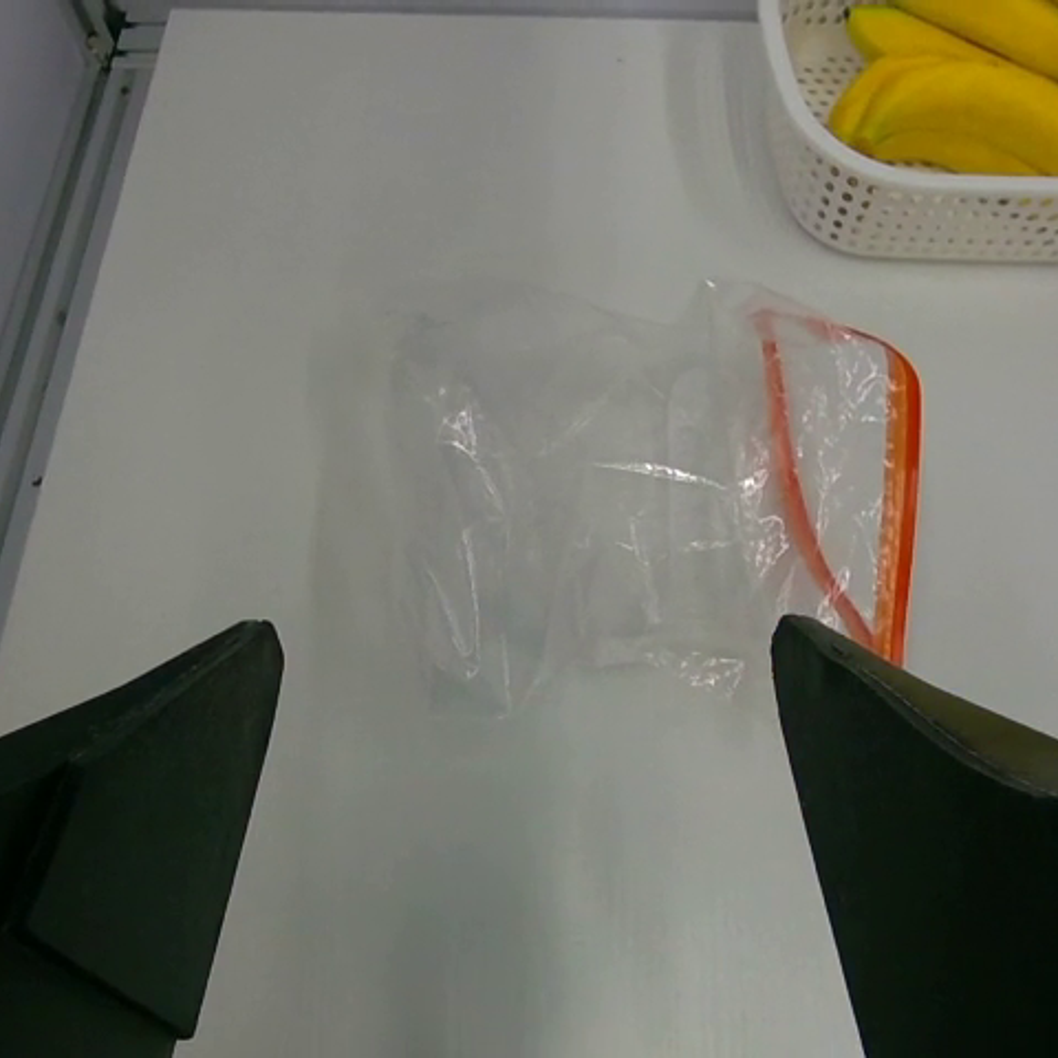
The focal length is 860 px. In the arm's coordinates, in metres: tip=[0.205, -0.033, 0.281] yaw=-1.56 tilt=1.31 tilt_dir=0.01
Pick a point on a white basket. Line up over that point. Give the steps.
White basket: pixel (867, 208)
Going straight down, the gripper lands at: (519, 825)
Gap right in the picture ≈ 0.189 m
Gap up in the picture ≈ 0.319 m
Picture right, in the arm's axes = (cos(yaw), sin(yaw)) = (cos(-1.56), sin(-1.56)) = (0.011, -1.000)
Picture up, in the arm's axes = (-sin(yaw), cos(yaw)) = (1.000, 0.011)
Move = gap right * picture right + gap up * picture up = 0.189 * (0.011, -1.000) + 0.319 * (1.000, 0.011) = (0.321, -0.185) m
Goal = tip + move = (0.205, -0.033) + (0.321, -0.185) = (0.526, -0.218) m
Length of the move = sqrt(0.321^2 + (-0.185)^2) = 0.370 m
Lined up before moving (within 0.02 m)? 0.370 >= 0.02, so no
